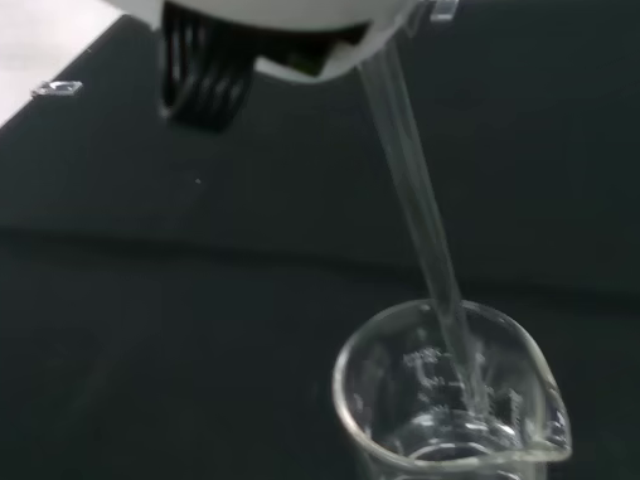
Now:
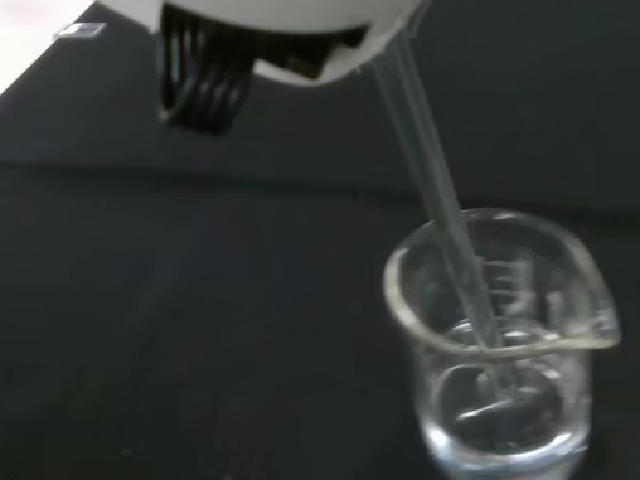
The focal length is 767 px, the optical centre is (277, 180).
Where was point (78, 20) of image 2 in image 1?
[56, 79]
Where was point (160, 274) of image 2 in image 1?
[115, 350]
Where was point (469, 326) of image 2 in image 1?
[427, 419]
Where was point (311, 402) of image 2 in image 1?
out of view
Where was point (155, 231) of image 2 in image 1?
[114, 302]
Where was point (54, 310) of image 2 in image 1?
[3, 388]
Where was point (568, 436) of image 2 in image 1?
out of view
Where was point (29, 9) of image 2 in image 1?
[23, 57]
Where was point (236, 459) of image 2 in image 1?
out of view
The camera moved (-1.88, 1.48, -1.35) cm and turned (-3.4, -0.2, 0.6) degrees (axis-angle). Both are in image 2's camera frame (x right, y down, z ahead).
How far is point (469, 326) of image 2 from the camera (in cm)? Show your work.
In image 1: (427, 419)
Lens distortion: small
Without the rotation = (427, 419) rotated by (3.4, 0.2, -0.6) degrees = (430, 369)
Shift in y = 369 - 326 = 43 px
Pixels from centre = 369 - 180 = 189 px
Depth = (focal length * move down - pixels from centre * move ahead) / shift = (767 * 1.48 - 189 * (-1.35)) / 43 = (1135.16 - (-255.15)) / 43 = 1390.31 / 43 = 32.3 cm
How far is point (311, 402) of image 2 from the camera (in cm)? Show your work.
In image 1: out of view, so can't triangulate
Depth: about 35.3 cm
